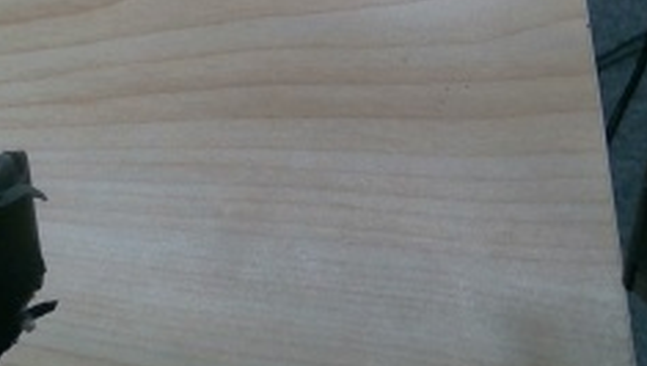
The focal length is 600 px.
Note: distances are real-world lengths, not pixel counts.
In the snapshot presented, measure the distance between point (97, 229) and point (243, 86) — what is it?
48mm

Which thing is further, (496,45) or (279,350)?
(496,45)

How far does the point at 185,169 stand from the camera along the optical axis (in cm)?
13.7

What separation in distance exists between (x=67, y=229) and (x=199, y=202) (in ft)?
0.10

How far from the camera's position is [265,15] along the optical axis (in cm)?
15.6

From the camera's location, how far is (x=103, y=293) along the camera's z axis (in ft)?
0.41

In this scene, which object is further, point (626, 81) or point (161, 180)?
point (626, 81)

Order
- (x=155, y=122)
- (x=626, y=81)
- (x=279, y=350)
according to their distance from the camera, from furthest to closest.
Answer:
1. (x=626, y=81)
2. (x=155, y=122)
3. (x=279, y=350)

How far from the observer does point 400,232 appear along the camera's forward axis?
12.9 centimetres

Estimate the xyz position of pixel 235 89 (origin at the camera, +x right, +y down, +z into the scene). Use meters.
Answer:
(-0.022, -0.023, 0.146)

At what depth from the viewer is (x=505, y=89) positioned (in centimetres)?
14.4

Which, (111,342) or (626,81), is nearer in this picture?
(111,342)

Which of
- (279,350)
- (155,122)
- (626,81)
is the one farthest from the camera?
(626,81)

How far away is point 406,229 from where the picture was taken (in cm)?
12.9

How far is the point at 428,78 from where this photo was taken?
14.6 centimetres

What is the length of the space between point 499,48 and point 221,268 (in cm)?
8.6

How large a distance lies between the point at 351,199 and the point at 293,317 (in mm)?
28

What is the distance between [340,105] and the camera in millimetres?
143

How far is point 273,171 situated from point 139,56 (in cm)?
5.0

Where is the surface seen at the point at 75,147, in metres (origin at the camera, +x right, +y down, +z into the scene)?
(-0.060, -0.009, 0.141)

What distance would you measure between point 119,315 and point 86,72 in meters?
0.07

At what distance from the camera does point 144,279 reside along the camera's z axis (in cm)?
12.6

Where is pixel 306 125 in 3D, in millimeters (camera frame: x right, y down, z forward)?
(-4, -14, 141)
